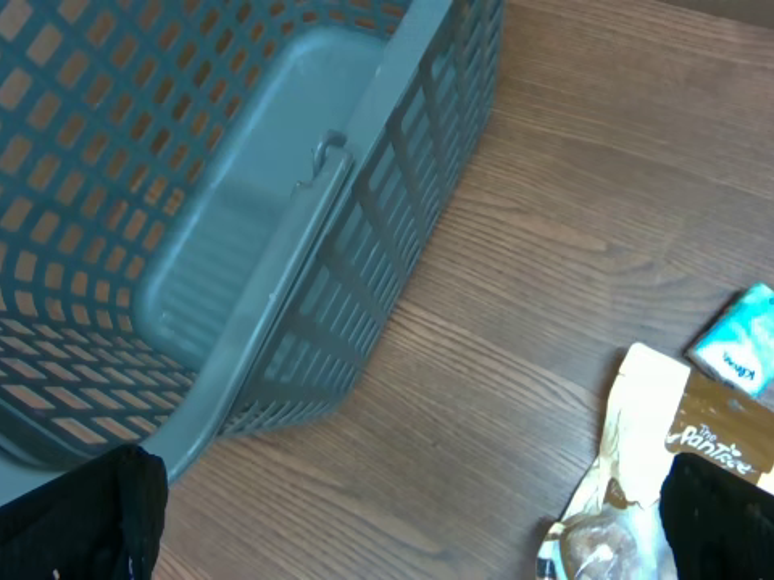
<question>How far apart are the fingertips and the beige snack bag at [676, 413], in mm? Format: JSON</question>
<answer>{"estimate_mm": 326}</answer>
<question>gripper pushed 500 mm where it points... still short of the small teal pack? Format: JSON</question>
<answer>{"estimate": false}</answer>
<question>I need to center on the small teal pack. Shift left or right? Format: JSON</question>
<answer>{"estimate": "right"}</answer>
